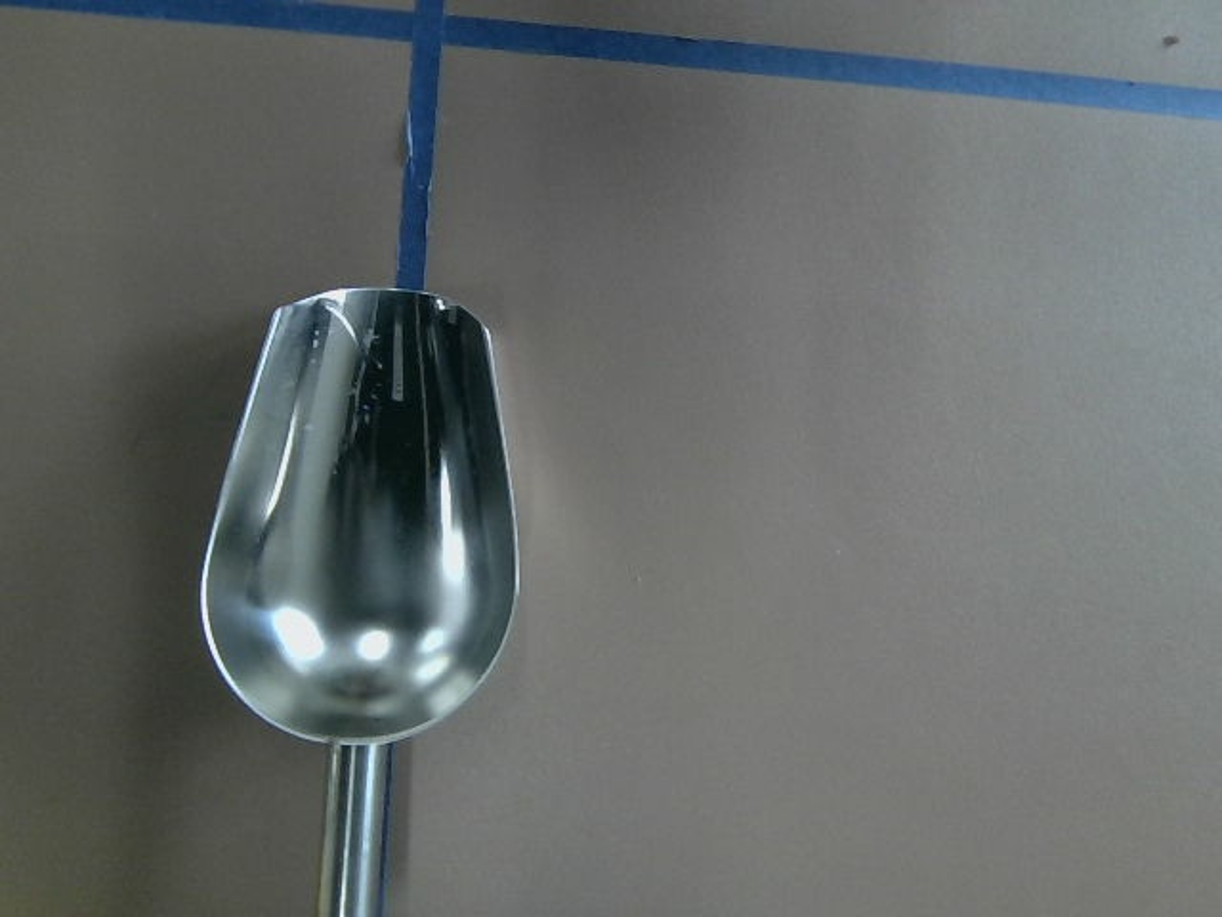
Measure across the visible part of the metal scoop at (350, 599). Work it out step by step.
True size ≈ 9.7 cm
Endpoints: (205, 565), (505, 635)
Size in the image = √((505 − 205)² + (635 − 565)²) = 308 px
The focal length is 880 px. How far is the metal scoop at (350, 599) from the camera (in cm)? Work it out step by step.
Depth = focal length × true size / size in the image = 880 × 9.7 / 308 = 27.7 cm
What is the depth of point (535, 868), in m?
0.333
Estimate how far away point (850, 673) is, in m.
0.331
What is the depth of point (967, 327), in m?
0.322
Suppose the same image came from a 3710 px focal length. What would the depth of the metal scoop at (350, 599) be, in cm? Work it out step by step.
Depth = focal length × true size / size in the image = 3710 × 9.7 / 308 = 116.8 cm
